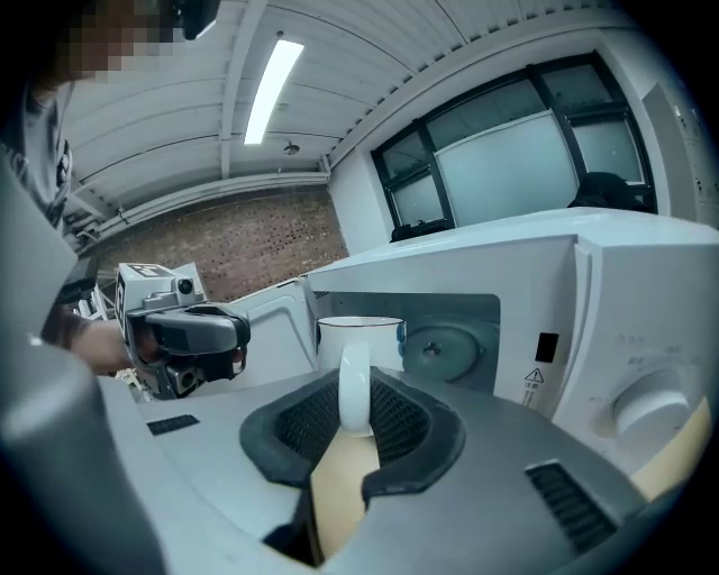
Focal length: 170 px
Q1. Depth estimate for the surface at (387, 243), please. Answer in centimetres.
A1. Roughly 280 cm

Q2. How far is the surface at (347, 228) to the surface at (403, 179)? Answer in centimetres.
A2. Roughly 145 cm

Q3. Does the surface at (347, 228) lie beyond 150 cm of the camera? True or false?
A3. True

